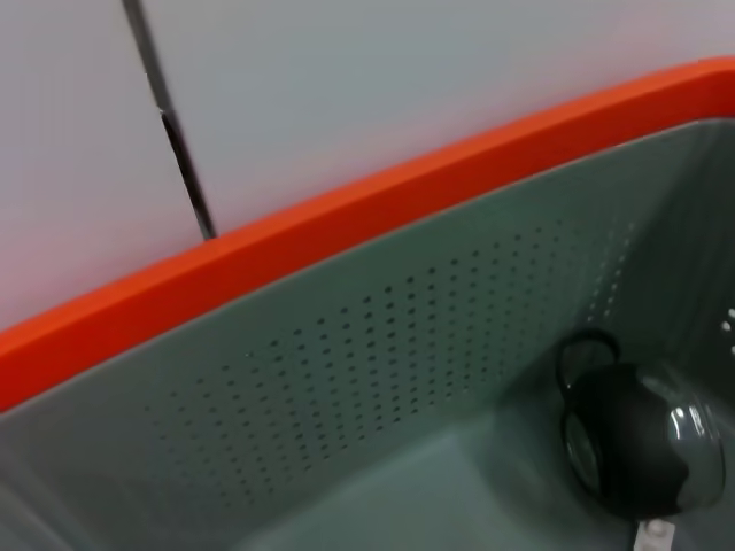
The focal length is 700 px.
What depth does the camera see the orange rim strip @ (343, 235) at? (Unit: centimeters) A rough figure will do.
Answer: Looks like 25 cm.
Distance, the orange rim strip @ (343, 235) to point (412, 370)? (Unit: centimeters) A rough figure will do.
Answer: The distance is about 11 cm.
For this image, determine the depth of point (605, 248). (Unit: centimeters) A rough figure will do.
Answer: That's 33 cm.
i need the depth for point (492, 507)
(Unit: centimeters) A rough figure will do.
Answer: It's about 36 cm away.
